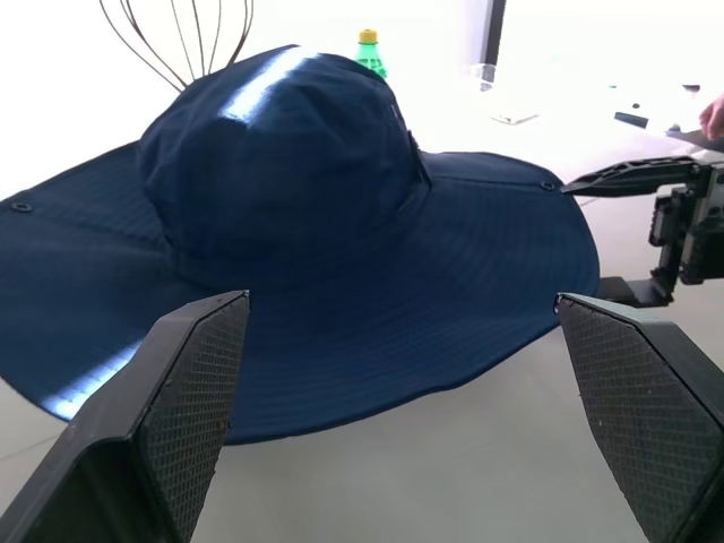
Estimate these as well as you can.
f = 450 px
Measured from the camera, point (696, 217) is 25.1 cm away.
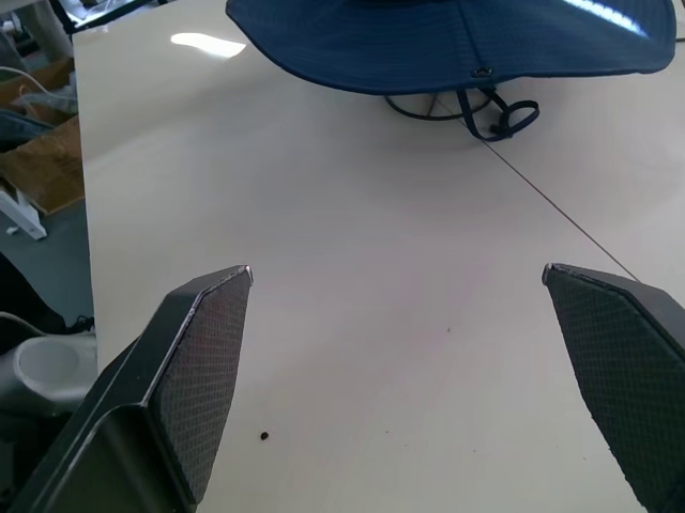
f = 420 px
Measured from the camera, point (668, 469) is 6.7 cm away.
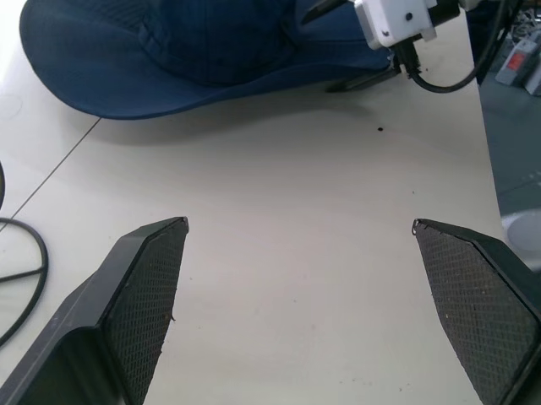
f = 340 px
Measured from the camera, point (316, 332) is 21.2 cm away.
